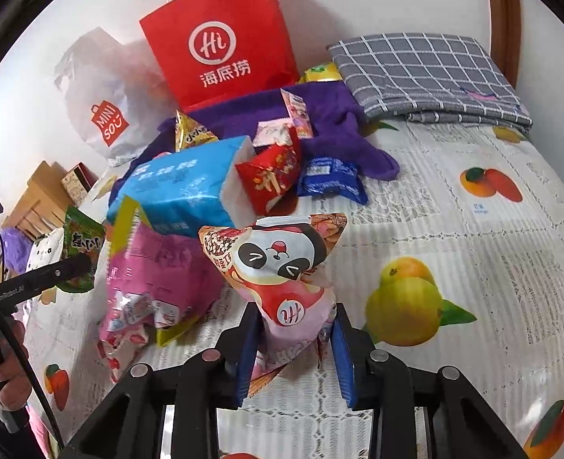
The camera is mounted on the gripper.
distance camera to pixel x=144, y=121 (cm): 39.4
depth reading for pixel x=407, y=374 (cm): 6.0
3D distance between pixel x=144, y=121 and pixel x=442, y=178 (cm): 50.5
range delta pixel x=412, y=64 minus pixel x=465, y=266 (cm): 16.3
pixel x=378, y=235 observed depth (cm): 17.5
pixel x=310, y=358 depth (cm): 12.8
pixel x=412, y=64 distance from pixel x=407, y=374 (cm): 45.0
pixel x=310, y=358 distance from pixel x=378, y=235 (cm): 10.3
